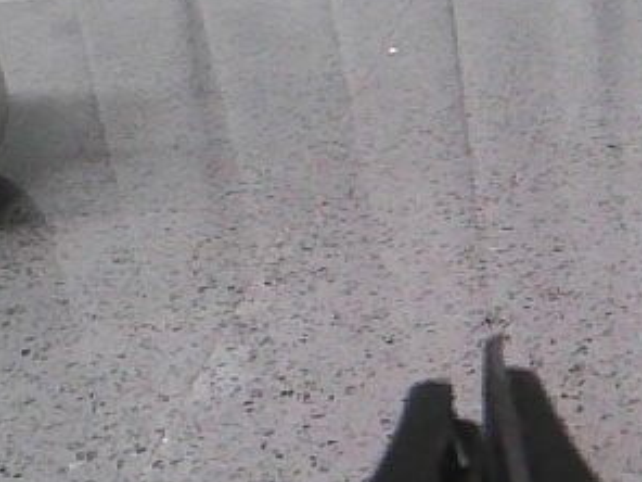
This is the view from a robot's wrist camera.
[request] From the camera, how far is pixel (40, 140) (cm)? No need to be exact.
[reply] 54 centimeters
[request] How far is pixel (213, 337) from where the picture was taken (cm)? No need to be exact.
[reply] 34 centimeters
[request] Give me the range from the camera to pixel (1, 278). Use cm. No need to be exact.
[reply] 40 centimeters
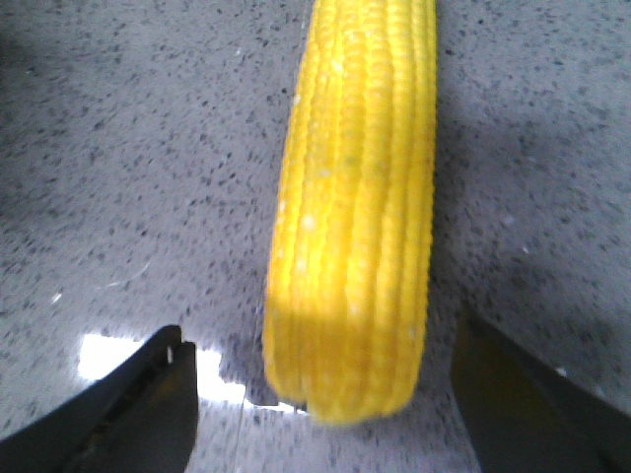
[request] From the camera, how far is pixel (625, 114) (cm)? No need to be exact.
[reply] 19 centimeters
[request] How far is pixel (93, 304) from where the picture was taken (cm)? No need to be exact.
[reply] 19 centimeters
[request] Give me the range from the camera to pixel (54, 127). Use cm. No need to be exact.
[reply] 20 centimeters
